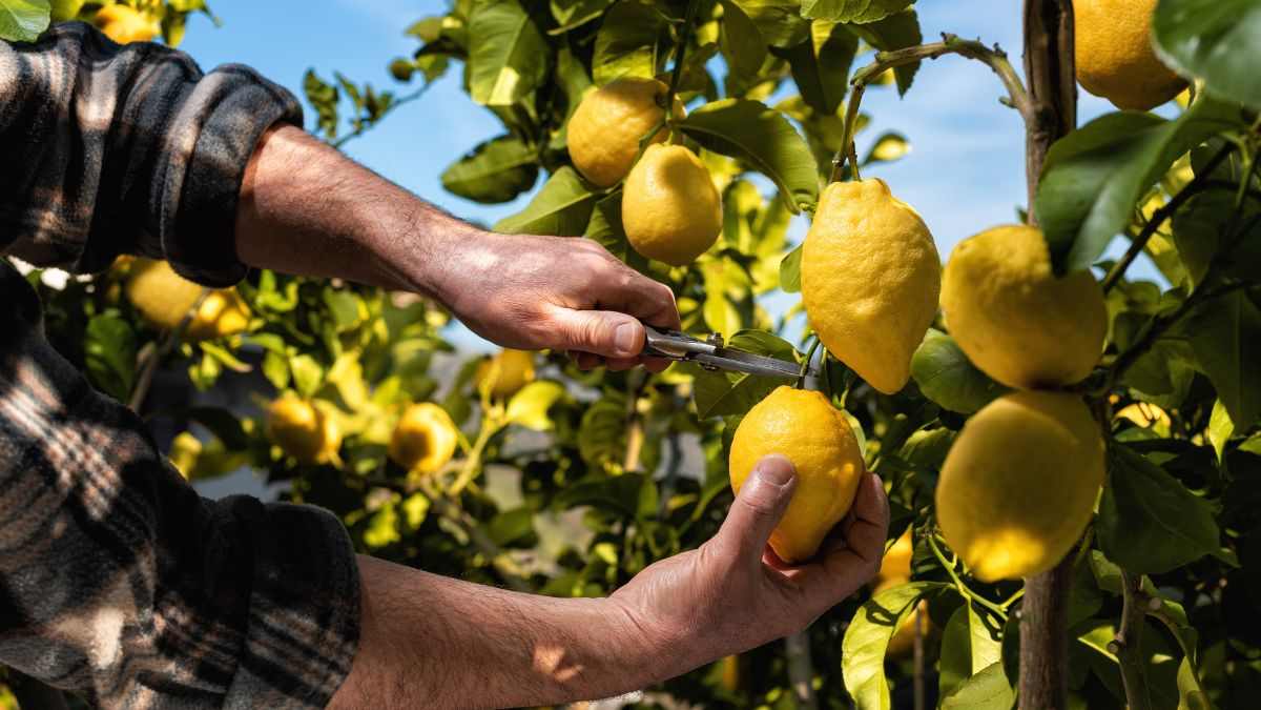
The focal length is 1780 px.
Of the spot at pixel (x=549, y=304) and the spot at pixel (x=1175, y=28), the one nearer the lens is the spot at pixel (x=1175, y=28).
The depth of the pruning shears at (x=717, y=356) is 41.5 inches.
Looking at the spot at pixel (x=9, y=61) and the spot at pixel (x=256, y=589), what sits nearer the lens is the spot at pixel (x=256, y=589).
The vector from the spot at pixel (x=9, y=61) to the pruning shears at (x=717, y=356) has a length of 20.4 inches.
